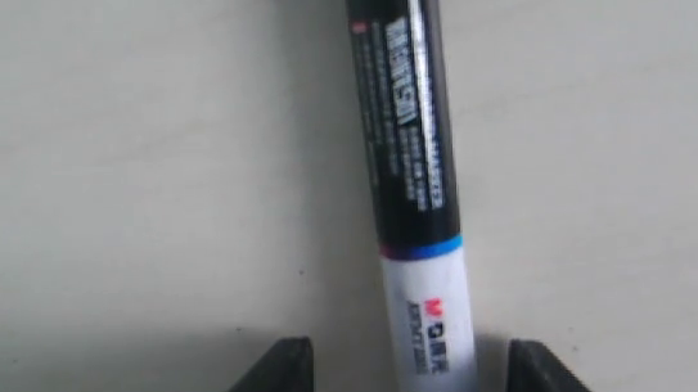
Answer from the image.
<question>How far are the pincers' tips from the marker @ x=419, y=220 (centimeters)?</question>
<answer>3.8cm.</answer>
